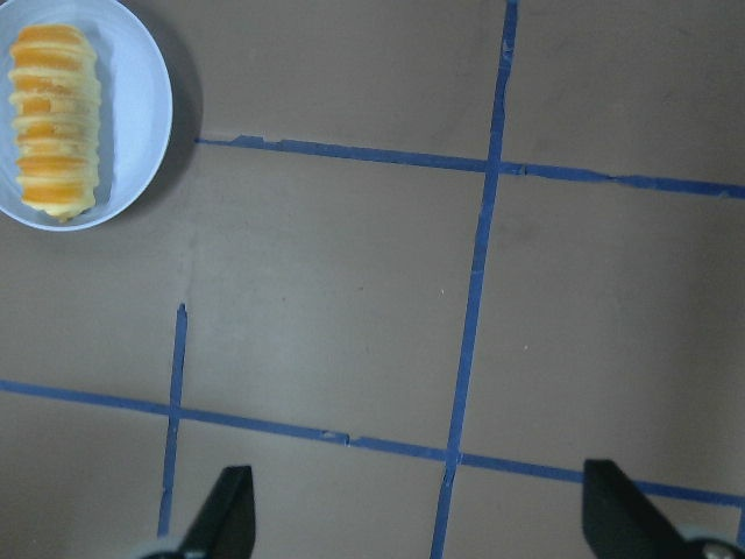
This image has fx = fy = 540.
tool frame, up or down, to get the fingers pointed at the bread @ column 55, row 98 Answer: Up
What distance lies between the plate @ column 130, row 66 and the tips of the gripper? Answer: 43.9 centimeters
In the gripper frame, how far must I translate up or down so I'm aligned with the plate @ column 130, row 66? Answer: Up: 21.0 centimeters
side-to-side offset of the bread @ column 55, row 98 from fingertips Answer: Left: 26.6 centimeters
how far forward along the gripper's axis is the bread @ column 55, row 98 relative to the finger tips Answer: 28.1 centimeters
